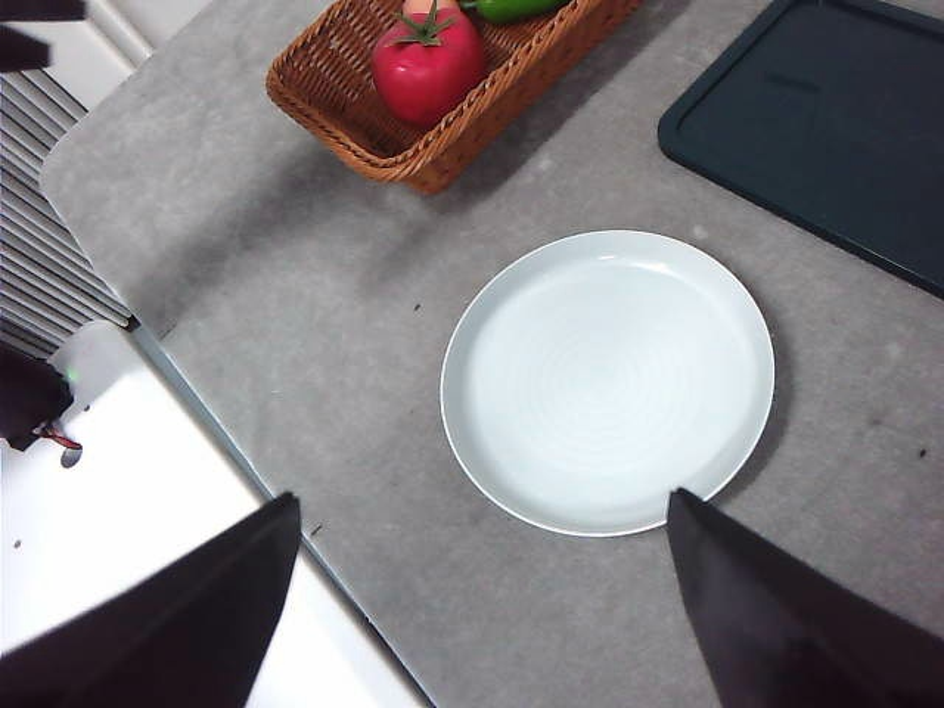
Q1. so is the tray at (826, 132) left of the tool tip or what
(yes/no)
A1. No

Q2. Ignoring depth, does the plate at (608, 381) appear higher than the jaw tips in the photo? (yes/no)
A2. Yes.

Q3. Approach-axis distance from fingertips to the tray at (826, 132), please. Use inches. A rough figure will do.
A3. About 13 in.

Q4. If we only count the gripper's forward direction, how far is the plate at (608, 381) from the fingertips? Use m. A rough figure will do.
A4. Approx. 0.25 m.

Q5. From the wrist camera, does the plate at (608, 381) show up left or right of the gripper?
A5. Right.

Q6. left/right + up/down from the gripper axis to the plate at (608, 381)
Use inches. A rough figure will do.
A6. Shift 3 in to the right and 3 in down.

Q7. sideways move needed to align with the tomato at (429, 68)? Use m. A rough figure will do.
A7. Looks like 0.04 m to the left.

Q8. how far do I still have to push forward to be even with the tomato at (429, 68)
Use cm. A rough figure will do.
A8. About 40 cm, forward only.

